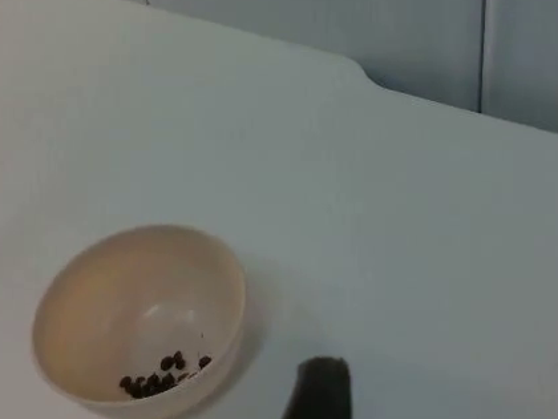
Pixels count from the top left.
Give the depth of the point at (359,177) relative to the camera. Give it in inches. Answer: about 27.3 in
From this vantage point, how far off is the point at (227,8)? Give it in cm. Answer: about 84.3 cm
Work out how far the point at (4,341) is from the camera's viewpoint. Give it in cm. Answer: about 63.0 cm
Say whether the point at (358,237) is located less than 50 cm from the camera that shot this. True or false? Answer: false
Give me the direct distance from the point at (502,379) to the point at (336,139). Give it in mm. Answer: about 276 mm
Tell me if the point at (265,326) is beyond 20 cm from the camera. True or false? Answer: true
